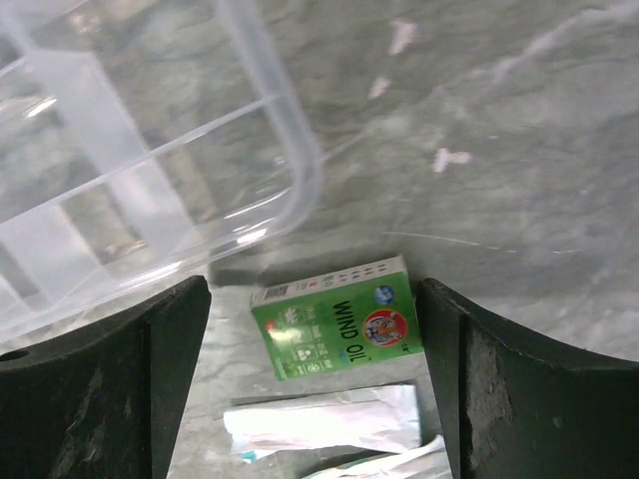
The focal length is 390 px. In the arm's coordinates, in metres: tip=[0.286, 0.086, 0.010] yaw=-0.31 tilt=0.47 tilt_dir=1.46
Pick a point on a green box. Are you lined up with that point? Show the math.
Green box: pixel (346, 318)
Where the gripper would land: (318, 280)
Error right in the picture ≈ 0.012 m
Error up in the picture ≈ -0.005 m
Picture right, in the arm's axes = (cos(yaw), sin(yaw)) = (cos(-0.31), sin(-0.31)) = (0.952, -0.305)
Picture up, in the arm's axes = (-sin(yaw), cos(yaw)) = (0.305, 0.952)
Move = error right × picture right + error up × picture up = 0.012 × (0.952, -0.305) + (-0.005) × (0.305, 0.952) = (0.010, -0.008) m
New position = tip + move = (0.286, 0.086) + (0.010, -0.008) = (0.296, 0.078) m
Length of the move = √(0.010² + (-0.008)²) = 0.013 m
Lined up (within 0.02 m)? 0.013 < 0.02, so yes
